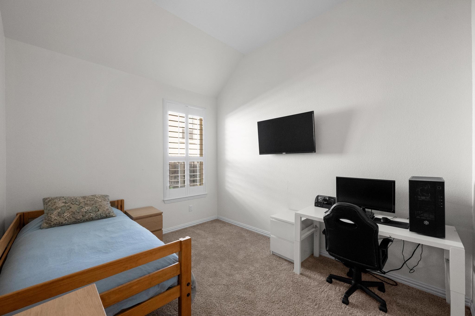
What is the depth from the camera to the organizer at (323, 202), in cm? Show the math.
Opposite edges: (315, 200), (335, 203)
Actual size across the view ≈ 27.6 cm
Apparent size = √((335 − 315)² + (203 − 200)²) = 20 px
Focal length ≈ 180 px
Depth = focal length × actual size ÷ apparent size = 180 × 27.6 ÷ 20 = 248.4 cm
